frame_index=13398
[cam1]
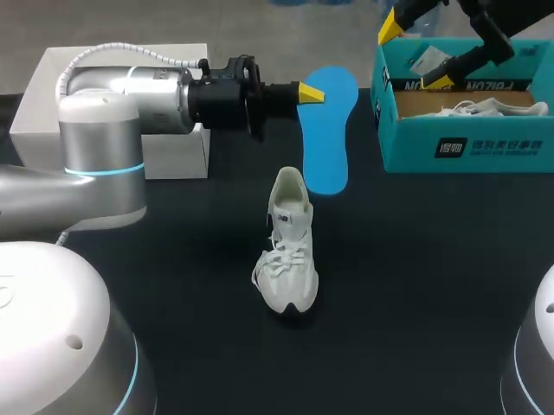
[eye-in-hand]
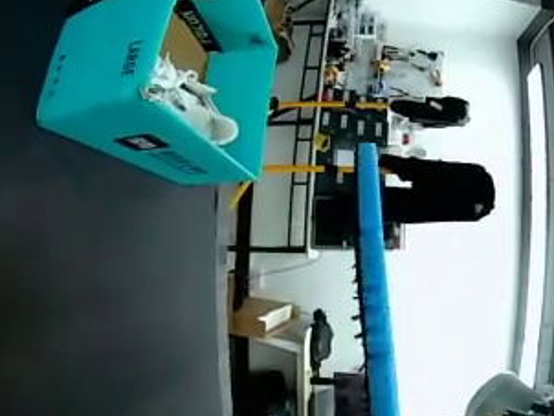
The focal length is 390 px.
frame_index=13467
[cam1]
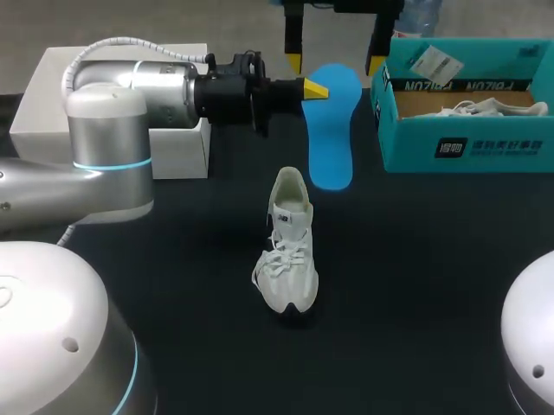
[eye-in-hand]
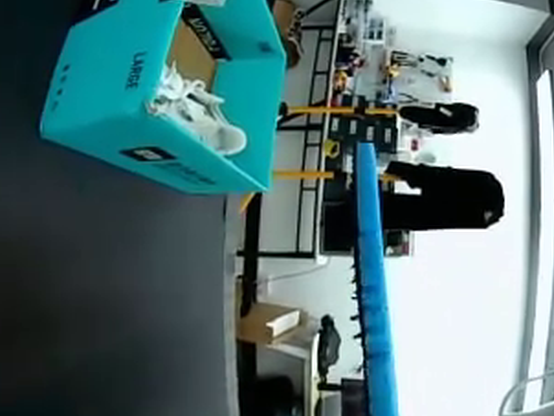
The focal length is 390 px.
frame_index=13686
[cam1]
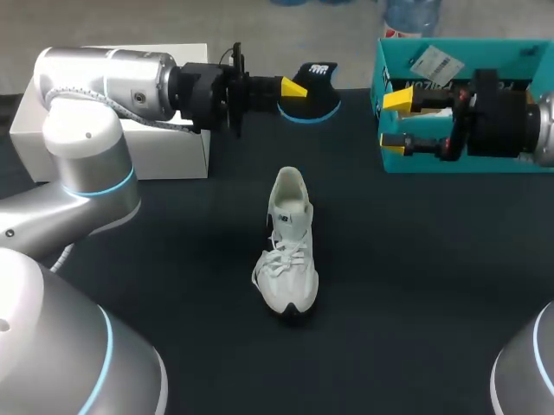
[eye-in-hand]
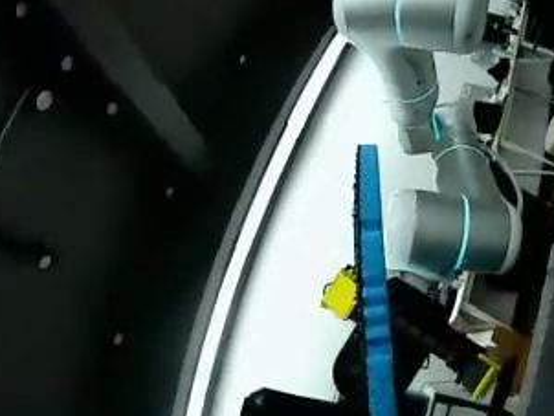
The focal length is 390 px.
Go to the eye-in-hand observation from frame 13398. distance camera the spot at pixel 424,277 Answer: 9.8 ft.
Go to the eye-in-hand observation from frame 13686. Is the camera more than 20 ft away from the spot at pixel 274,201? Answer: no
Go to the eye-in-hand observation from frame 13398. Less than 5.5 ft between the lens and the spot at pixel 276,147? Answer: no
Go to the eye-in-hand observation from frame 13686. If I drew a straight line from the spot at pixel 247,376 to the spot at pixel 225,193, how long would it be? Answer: I get 5.4 ft.
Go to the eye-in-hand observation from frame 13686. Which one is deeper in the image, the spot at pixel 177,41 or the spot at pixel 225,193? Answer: The spot at pixel 225,193 is more distant.
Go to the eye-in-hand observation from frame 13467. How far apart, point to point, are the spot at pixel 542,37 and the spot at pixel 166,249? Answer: Straight line: 12.9 ft.
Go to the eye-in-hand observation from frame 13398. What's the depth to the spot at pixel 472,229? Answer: Maybe 9.8 ft.
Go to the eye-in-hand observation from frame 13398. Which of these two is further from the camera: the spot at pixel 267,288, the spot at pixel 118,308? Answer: I'd go with the spot at pixel 267,288.
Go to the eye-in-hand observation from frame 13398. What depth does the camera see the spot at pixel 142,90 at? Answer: I'd say 1.1 ft.
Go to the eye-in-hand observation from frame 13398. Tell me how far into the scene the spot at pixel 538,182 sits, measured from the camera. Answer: 8.7 ft.
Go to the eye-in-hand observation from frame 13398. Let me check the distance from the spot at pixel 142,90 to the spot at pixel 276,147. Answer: Approximately 10.5 ft.
